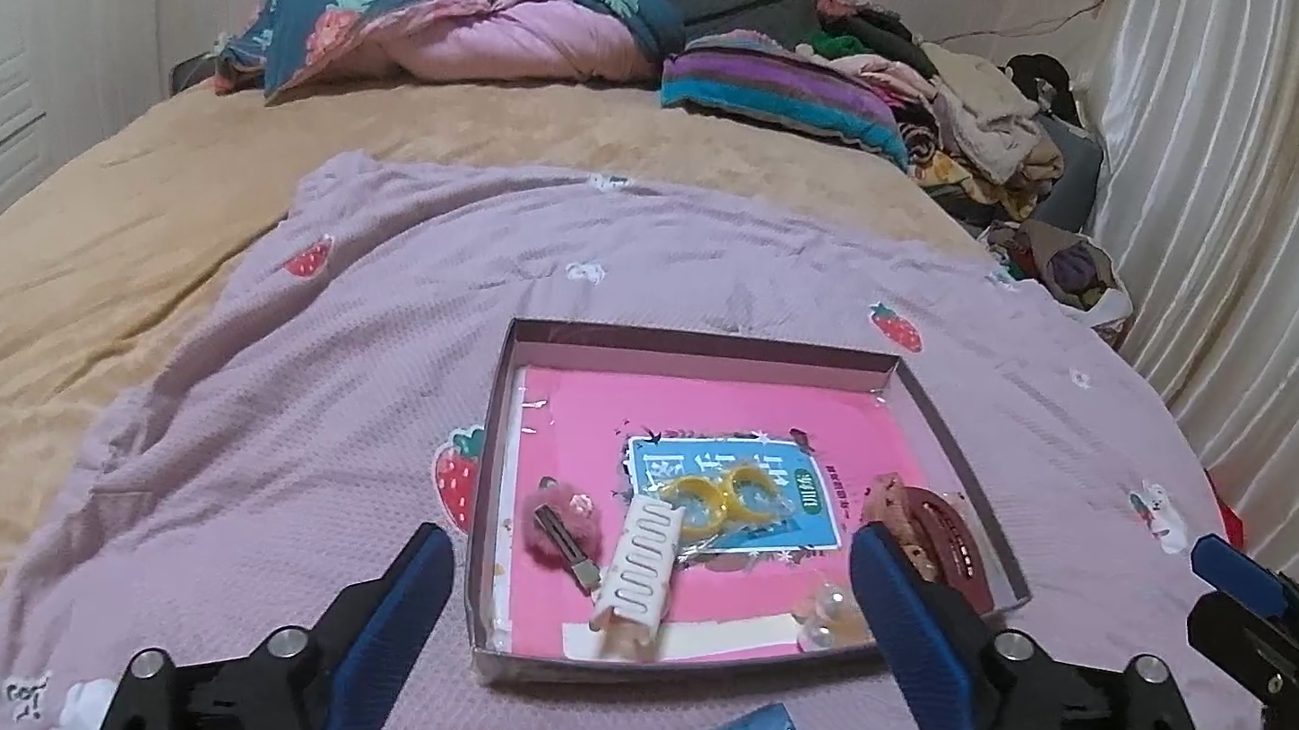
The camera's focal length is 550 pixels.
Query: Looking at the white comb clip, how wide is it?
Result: About 2.7 cm
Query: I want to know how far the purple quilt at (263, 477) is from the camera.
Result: About 26.2 cm
